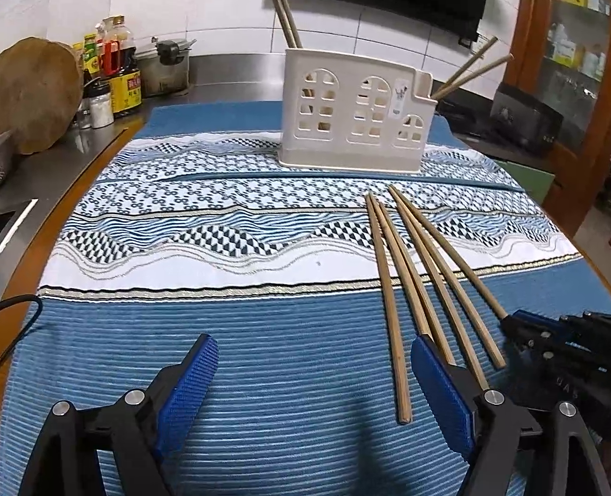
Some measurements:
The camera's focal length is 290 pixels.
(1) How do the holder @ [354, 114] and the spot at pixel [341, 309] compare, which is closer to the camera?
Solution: the spot at pixel [341, 309]
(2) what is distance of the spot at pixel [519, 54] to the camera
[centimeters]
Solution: about 90.4 centimeters
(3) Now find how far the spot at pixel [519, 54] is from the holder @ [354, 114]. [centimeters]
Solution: about 146.9 centimeters
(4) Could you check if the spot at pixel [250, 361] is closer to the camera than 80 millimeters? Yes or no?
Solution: no
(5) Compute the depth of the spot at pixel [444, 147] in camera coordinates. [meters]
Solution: about 0.502 meters
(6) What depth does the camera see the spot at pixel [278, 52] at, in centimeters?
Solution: about 91.9 centimeters
